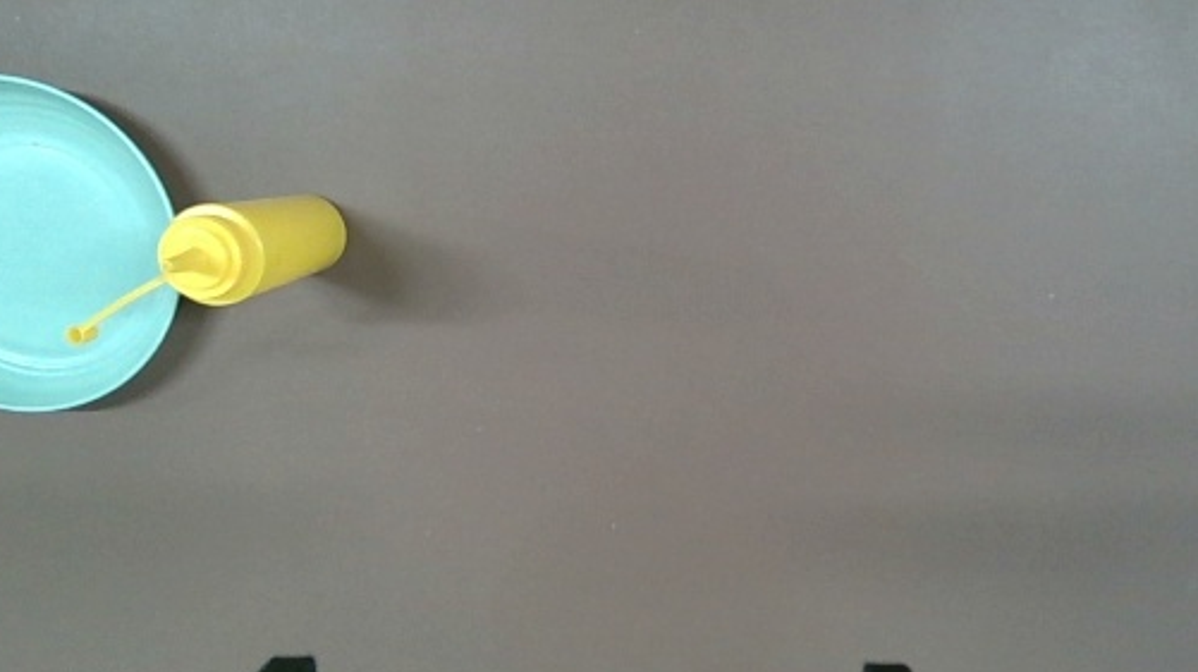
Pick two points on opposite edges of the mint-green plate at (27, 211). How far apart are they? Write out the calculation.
Actual span: about 19.5 cm
Edges: (32, 82), (32, 410)
Span in pixels = 410 - 82 = 328 px
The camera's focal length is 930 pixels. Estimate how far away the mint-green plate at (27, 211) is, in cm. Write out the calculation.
Depth = focal length * actual span / span in pixels = 930 * 19.5 / 328 = 55.3 cm
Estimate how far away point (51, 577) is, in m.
0.607
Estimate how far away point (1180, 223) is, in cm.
56.8
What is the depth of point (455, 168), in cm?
55.6
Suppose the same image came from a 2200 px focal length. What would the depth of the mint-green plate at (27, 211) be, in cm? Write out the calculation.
Depth = focal length * actual span / span in pixels = 2200 * 19.5 / 328 = 130.8 cm
